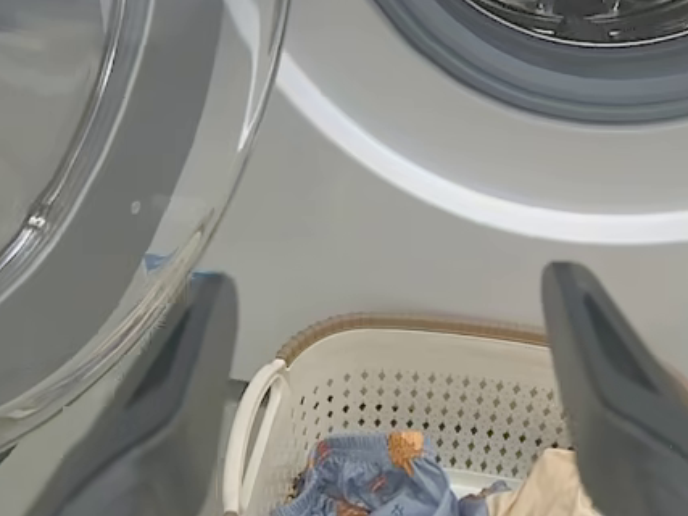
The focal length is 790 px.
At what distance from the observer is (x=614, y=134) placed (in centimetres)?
46.9

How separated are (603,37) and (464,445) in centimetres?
31.1

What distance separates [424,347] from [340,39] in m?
0.220

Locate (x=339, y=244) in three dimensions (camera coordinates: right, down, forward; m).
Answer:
(-0.001, -0.010, 0.537)

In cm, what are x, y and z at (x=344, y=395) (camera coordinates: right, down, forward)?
(0.2, 9.6, 57.1)

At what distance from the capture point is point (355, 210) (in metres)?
0.517

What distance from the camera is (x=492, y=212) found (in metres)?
0.505

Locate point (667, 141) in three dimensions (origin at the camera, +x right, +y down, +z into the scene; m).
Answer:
(0.197, -0.071, 0.466)

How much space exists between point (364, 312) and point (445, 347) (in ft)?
0.203

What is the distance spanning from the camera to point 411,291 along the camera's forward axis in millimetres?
549

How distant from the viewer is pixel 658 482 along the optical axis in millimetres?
79

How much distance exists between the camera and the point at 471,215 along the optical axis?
50.3 cm

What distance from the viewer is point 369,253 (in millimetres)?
537

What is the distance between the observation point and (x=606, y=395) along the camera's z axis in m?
0.089

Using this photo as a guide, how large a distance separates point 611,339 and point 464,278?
44.0cm

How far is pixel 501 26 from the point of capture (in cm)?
44.9
